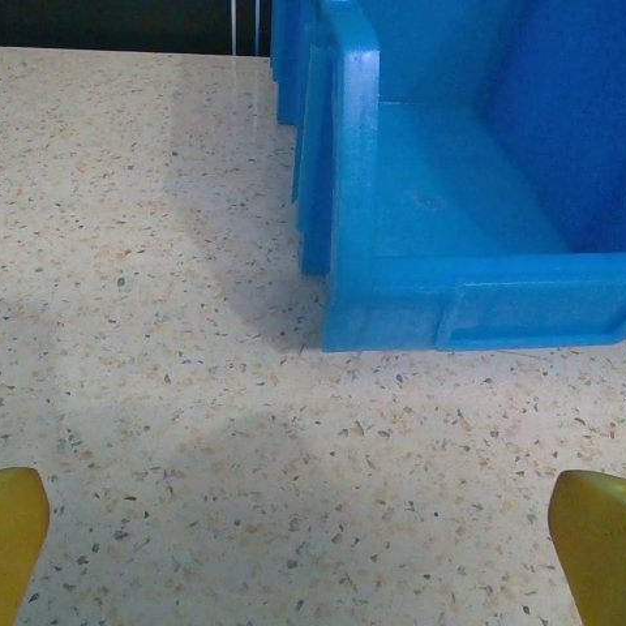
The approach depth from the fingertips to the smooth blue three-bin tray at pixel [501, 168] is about 243 mm.
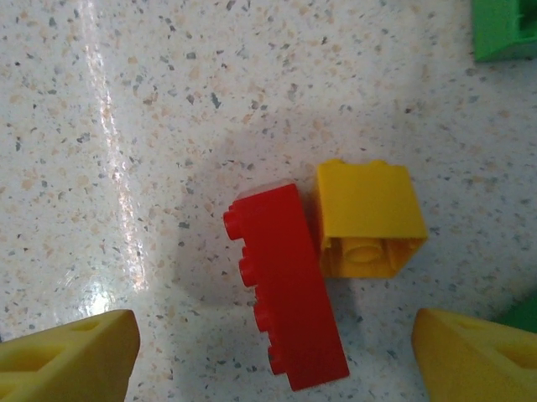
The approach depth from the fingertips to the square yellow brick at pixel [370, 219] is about 21 mm.
